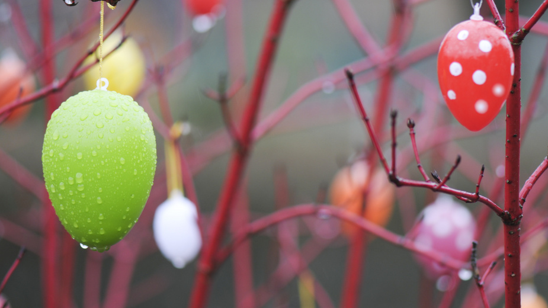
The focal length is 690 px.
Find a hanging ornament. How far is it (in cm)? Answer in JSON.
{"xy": [99, 163], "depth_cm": 24.1}
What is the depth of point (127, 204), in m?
0.25
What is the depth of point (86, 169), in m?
0.24
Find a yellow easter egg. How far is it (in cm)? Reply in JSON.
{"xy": [119, 66], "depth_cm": 45.4}
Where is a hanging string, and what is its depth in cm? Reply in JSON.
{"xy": [102, 78], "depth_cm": 26.0}
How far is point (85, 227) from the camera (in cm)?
24.7
